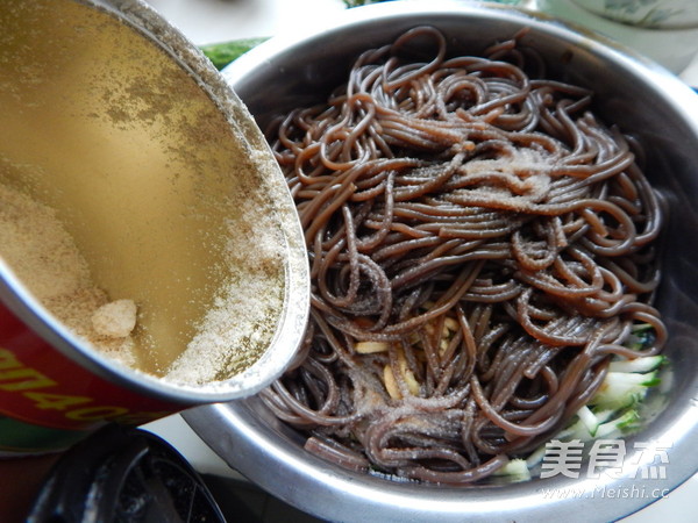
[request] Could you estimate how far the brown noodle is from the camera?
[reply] ~333 mm
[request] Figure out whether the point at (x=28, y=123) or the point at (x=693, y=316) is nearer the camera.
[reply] the point at (x=28, y=123)
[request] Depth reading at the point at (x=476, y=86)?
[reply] ~379 mm
